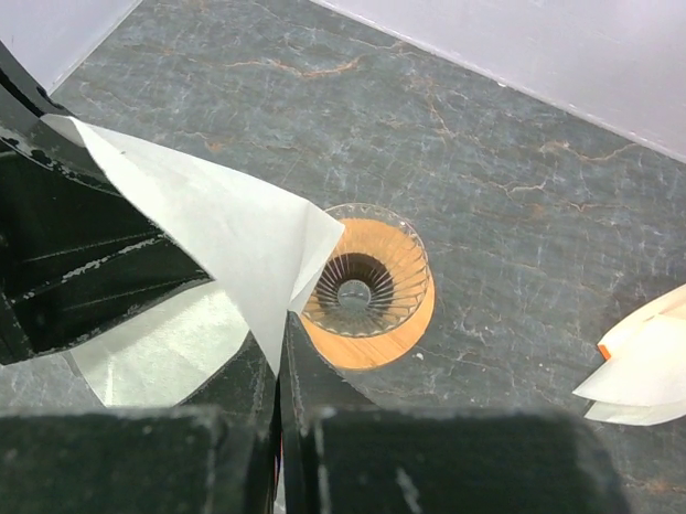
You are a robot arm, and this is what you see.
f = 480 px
How much left-right adjustment before the fingers are lined up with the dripper at pixel 368,288?
Answer:
Right by 0.070 m
How much farther forward along the approach axis is the dripper at pixel 368,288 than the fingertips?
Answer:
0.146 m
